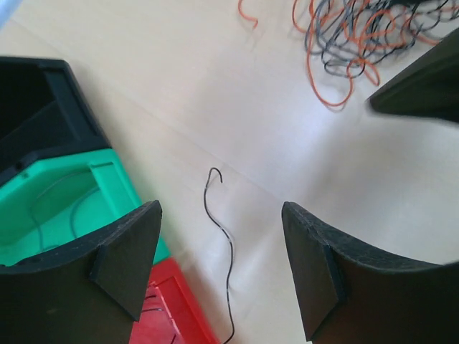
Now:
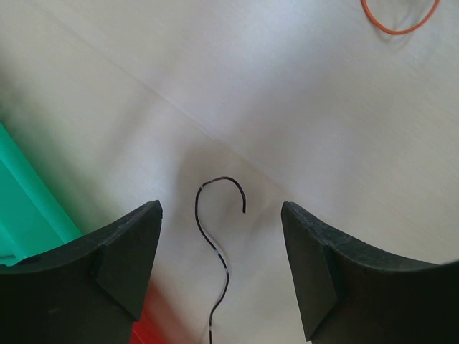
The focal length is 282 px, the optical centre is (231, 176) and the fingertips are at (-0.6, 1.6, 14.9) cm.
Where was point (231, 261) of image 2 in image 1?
[236, 240]
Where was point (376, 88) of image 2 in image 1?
[330, 135]
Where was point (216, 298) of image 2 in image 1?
[228, 266]
